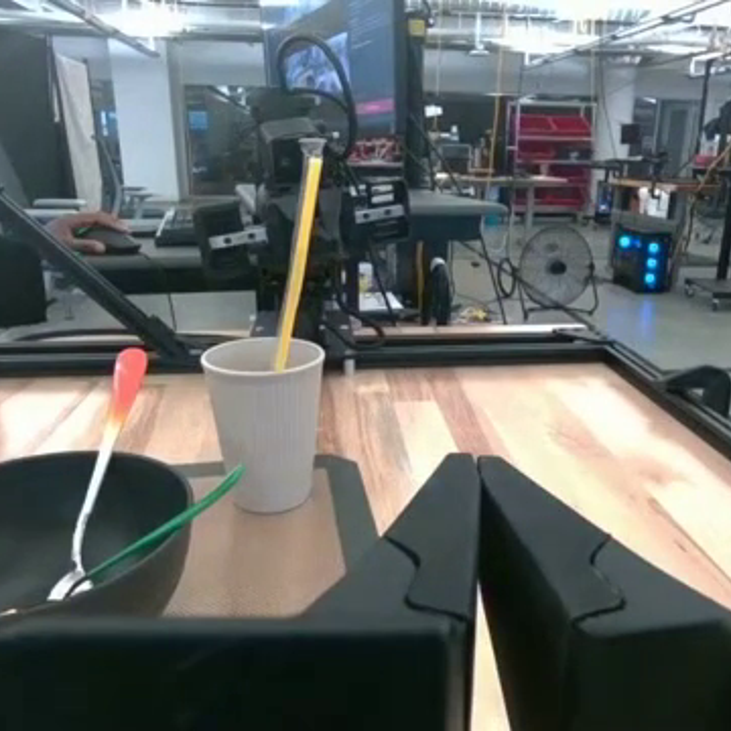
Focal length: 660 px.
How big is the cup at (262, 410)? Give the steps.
Physical span ≈ 12.3 cm
Endpoints: (262, 338), (262, 512)
Span in pixels = 512 − 338 = 174 px
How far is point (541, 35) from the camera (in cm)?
494.2
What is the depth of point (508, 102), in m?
4.935
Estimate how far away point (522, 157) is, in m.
5.001
